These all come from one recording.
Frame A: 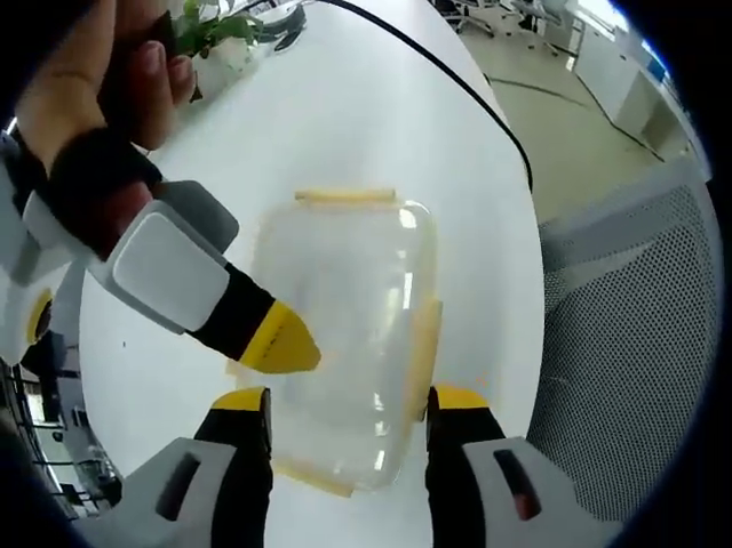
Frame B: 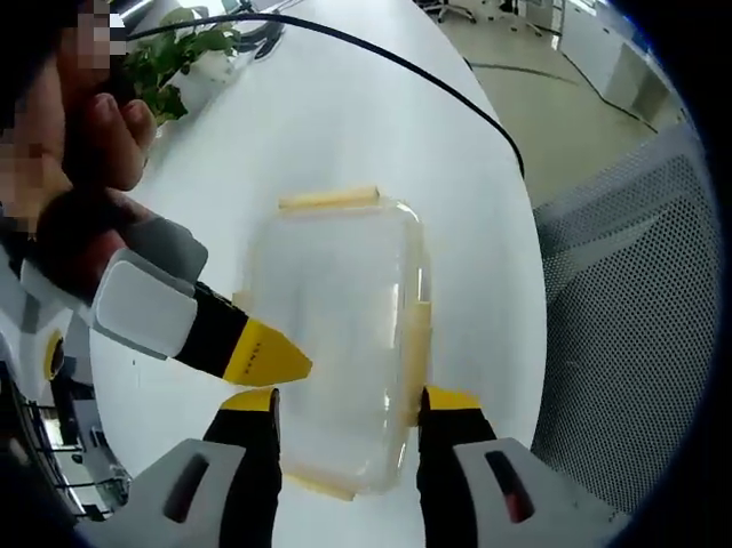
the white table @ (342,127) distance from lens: 0.235 meters
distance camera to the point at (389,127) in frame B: 0.218 meters
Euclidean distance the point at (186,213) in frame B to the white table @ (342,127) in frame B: 0.259 meters
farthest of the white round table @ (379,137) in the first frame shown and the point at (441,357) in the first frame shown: the white round table @ (379,137) in the first frame shown
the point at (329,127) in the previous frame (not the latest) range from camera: 0.248 meters
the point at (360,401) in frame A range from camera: 0.179 meters
